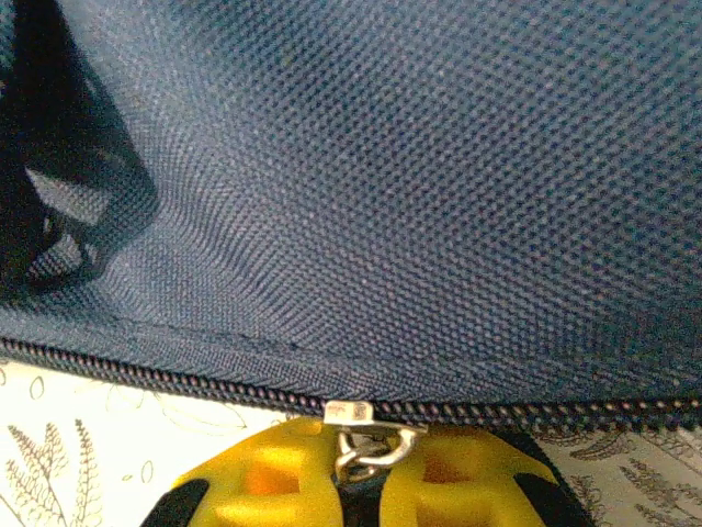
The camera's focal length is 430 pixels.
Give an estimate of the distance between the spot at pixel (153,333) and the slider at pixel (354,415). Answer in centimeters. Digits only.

4.3

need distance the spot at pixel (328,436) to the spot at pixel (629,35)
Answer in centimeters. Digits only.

7.2

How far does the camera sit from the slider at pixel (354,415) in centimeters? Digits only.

7.0

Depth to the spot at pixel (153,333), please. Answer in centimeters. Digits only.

8.3

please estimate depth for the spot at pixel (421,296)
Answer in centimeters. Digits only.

6.5

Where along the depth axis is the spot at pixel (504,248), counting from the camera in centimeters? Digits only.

5.9

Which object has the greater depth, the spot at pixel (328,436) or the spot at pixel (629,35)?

spot at pixel (328,436)

